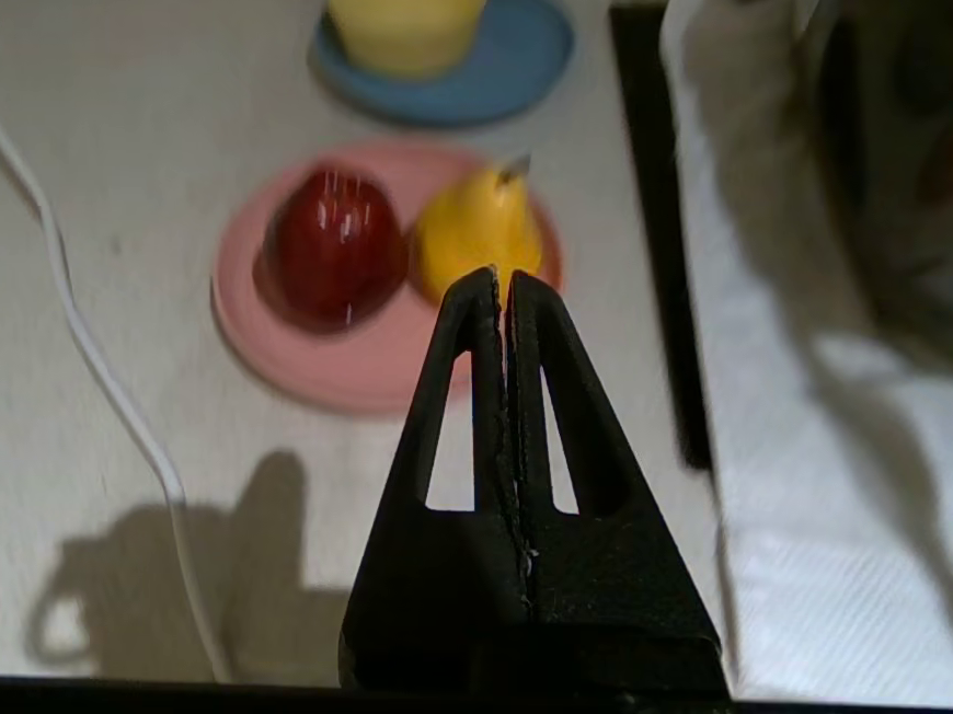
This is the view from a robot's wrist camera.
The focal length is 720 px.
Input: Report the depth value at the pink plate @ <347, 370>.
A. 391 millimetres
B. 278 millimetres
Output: A
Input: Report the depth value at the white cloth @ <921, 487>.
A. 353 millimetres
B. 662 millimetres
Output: A
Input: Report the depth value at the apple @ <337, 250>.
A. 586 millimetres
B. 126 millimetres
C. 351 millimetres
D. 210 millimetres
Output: C
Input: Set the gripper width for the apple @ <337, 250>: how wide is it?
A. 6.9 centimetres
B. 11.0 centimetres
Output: A
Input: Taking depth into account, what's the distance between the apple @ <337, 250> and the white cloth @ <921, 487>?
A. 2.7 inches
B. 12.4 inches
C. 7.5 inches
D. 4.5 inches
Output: B
